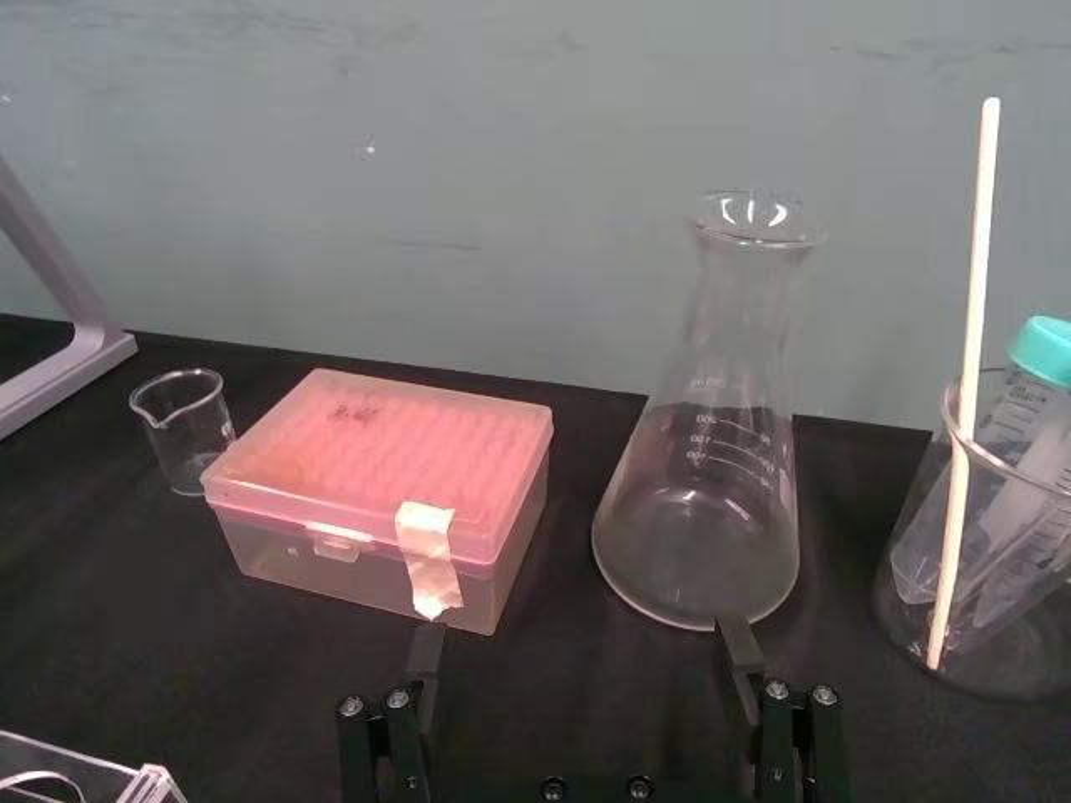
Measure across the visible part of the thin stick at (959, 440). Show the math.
Real size ~ 19.8 cm
Edges: (937, 667), (994, 98)
Size in the image = sqrt((994 - 937)**2 + (667 - 98)**2) = 572 px
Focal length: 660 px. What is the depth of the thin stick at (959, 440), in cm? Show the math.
Distance = focal length * real size / size in the image = 660 * 19.8 / 572 = 22.8 cm
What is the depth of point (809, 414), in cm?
65.5
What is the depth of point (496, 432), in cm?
27.3
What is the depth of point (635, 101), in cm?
53.3
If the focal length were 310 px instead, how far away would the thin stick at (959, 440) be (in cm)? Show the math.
Distance = focal length * real size / size in the image = 310 * 19.8 / 572 = 10.7 cm
